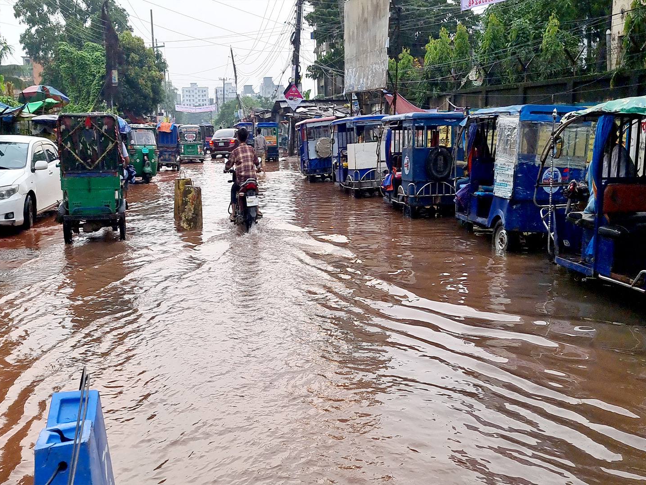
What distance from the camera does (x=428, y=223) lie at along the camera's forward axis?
13.5m

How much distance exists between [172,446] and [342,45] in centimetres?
4526

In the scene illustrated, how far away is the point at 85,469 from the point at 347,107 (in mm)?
38181

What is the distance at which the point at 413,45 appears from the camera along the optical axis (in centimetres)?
4338

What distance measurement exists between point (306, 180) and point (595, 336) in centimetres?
2020

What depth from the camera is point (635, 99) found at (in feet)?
21.6

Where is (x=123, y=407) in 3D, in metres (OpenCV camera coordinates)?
(-1.47, 1.21, 4.64)

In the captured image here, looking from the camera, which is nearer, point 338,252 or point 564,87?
point 338,252

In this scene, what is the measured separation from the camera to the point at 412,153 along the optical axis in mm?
14013

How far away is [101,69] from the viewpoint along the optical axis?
4382 centimetres

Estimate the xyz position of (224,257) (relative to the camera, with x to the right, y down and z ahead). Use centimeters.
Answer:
(-157, 23, 1006)

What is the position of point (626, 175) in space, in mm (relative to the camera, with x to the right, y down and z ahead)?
(3682, -813, 7725)

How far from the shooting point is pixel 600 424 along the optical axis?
4.32m

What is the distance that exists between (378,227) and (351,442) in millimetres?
9295

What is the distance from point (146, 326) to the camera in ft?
21.5

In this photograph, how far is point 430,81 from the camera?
31.5 meters

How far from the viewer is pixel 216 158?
1745 inches

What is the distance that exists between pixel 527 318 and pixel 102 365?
13.9 feet

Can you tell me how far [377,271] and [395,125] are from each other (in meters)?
7.82

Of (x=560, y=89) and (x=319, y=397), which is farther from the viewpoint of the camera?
(x=560, y=89)

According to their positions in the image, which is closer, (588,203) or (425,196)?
(588,203)

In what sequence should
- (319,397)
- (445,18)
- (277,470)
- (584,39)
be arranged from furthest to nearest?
1. (445,18)
2. (584,39)
3. (319,397)
4. (277,470)

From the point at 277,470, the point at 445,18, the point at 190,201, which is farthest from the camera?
the point at 445,18
